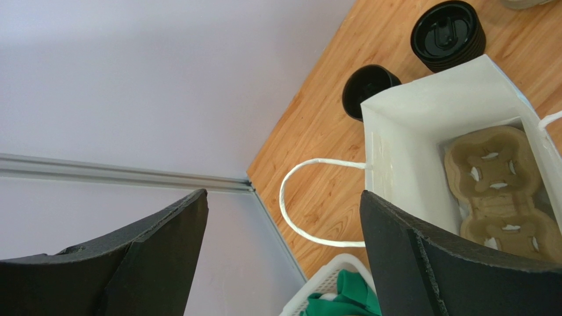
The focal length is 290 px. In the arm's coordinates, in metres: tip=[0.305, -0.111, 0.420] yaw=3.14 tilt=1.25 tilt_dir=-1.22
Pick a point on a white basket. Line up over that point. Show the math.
White basket: pixel (329, 273)
Spot straight below the gripper: (475, 217)
Gap right in the image ≈ -0.214 m
Gap up in the image ≈ -0.093 m
Image right, in the arm's axes = (cos(yaw), sin(yaw)) = (cos(3.14), sin(3.14)) = (-1.000, 0.002)
Image up, in the arm's axes = (-sin(yaw), cos(yaw)) = (-0.002, -1.000)
Move = gap right · image right + gap up · image up = -0.214 · (-1.000, 0.002) + (-0.093) · (-0.002, -1.000) = (0.214, 0.093) m
Target = tip + move = (0.305, -0.111) + (0.214, 0.093) = (0.519, -0.018) m
Distance to move = √(0.214² + 0.093²) = 0.233 m
Lined up to begin with (within 0.02 m)? 0.233 ≥ 0.02, so no
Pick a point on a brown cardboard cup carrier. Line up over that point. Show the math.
Brown cardboard cup carrier: pixel (501, 184)
Spot straight below the gripper: (475, 217)
Gap right in the image ≈ 0.031 m
Gap up in the image ≈ 0.047 m
Image right, in the arm's axes = (cos(yaw), sin(yaw)) = (cos(3.14), sin(3.14)) = (-1.000, 0.002)
Image up, in the arm's axes = (-sin(yaw), cos(yaw)) = (-0.002, -1.000)
Move = gap right · image right + gap up · image up = 0.031 · (-1.000, 0.002) + 0.047 · (-0.002, -1.000) = (-0.031, -0.047) m
Target = tip + move = (0.305, -0.111) + (-0.031, -0.047) = (0.274, -0.158) m
Distance to move = √((-0.031)² + (-0.047)²) = 0.056 m
Lined up to begin with (within 0.02 m)? 0.056 ≥ 0.02, so no
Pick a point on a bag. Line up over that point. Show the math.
Bag: pixel (409, 131)
Spot straight below the gripper: (475, 217)
Gap right in the image ≈ -0.034 m
Gap up in the image ≈ 0.106 m
Image right, in the arm's axes = (cos(yaw), sin(yaw)) = (cos(3.14), sin(3.14)) = (-1.000, 0.002)
Image up, in the arm's axes = (-sin(yaw), cos(yaw)) = (-0.002, -1.000)
Move = gap right · image right + gap up · image up = -0.034 · (-1.000, 0.002) + 0.106 · (-0.002, -1.000) = (0.034, -0.106) m
Target = tip + move = (0.305, -0.111) + (0.034, -0.106) = (0.339, -0.217) m
Distance to move = √(0.034² + (-0.106)²) = 0.111 m
Lined up to begin with (within 0.02 m)? 0.111 ≥ 0.02, so no
